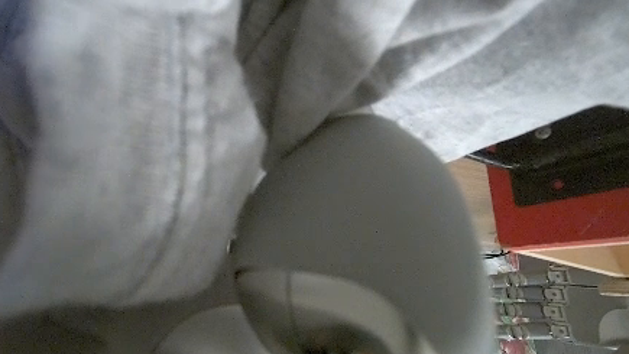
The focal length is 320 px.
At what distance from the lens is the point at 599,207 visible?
20.0 centimetres

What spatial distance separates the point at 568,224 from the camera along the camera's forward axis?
208mm

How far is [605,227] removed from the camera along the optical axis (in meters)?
0.20

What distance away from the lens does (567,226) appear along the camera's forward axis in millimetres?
209

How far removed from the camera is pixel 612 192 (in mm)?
197
